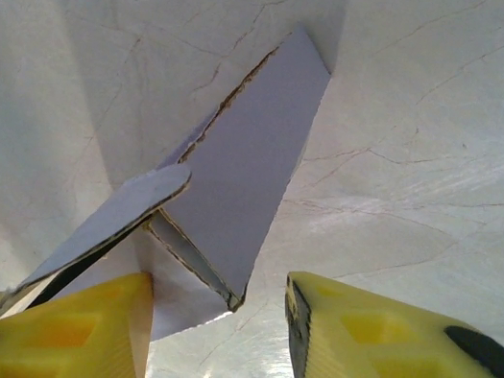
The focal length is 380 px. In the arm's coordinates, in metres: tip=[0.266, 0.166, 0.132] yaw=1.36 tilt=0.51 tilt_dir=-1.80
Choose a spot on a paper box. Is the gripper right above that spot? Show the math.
Paper box: at (199, 244)
Spot straight below the gripper: (218, 291)
Offset right in the picture: about -0.002 m
Offset up in the picture: about 0.018 m
Picture right, in the arm's axes = (cos(yaw), sin(yaw)) = (cos(1.36), sin(1.36)) = (0.209, 0.978)
Picture up, in the arm's axes = (-sin(yaw), cos(yaw)) = (-0.978, 0.209)
Move = offset right * picture right + offset up * picture up = -0.002 * (0.209, 0.978) + 0.018 * (-0.978, 0.209) = (-0.018, 0.002) m
Goal = tip + move = (0.266, 0.166) + (-0.018, 0.002) = (0.248, 0.168) m
Length of the move = sqrt((-0.018)^2 + 0.002^2) = 0.018 m
Lined up (within 0.02 m)? 0.018 < 0.02, so yes
